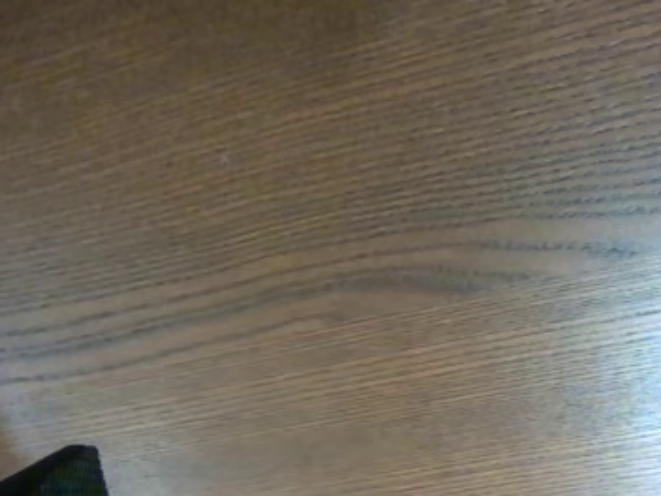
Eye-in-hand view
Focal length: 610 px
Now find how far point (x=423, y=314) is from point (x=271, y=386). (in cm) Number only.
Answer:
6.3
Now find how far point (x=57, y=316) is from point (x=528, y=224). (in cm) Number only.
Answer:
16.8
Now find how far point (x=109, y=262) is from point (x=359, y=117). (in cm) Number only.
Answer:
10.0
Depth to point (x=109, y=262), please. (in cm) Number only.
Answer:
21.6
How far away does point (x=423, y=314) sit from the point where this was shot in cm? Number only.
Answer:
20.3
